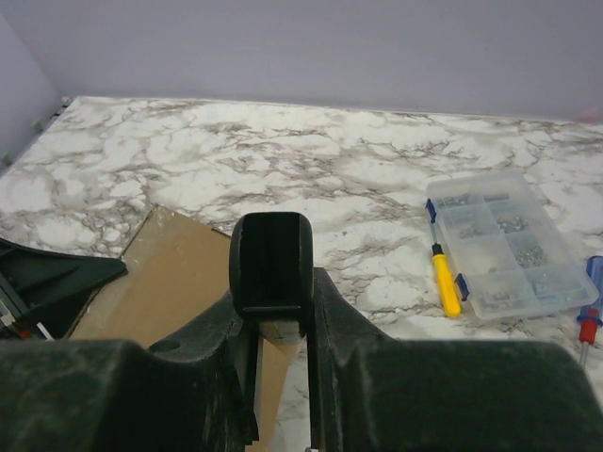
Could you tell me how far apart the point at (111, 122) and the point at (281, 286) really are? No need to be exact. 32 inches
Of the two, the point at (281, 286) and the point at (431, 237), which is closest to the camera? the point at (281, 286)
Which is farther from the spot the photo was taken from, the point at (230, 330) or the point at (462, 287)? the point at (462, 287)
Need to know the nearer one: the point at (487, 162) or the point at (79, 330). the point at (79, 330)
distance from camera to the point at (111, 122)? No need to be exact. 29 inches
